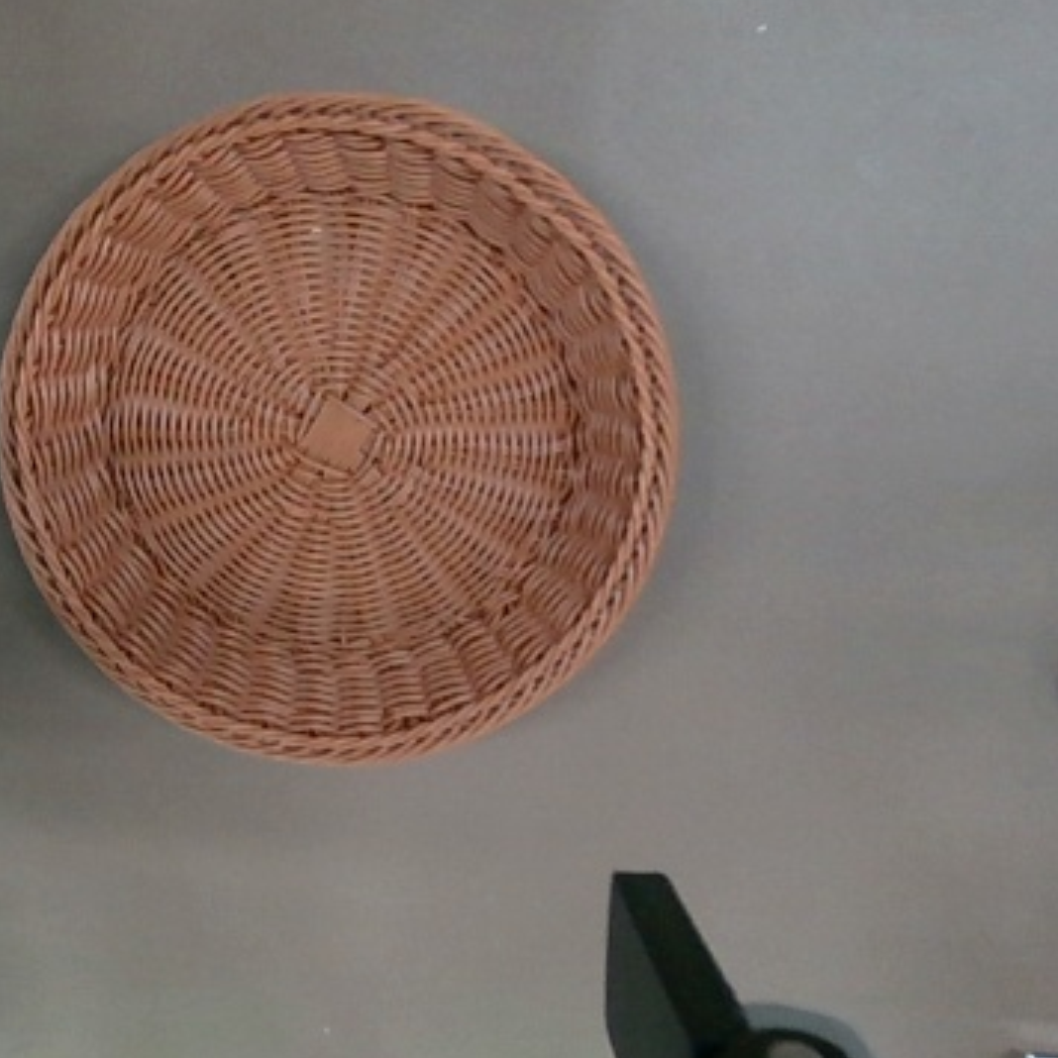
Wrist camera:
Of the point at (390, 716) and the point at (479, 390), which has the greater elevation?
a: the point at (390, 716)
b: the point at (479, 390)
a
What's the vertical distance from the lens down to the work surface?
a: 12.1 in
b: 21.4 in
b
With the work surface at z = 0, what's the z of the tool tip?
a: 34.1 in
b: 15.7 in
b
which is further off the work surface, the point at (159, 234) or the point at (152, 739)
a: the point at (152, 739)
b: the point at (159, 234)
b
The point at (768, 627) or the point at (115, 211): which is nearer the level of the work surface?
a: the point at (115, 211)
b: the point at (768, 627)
b
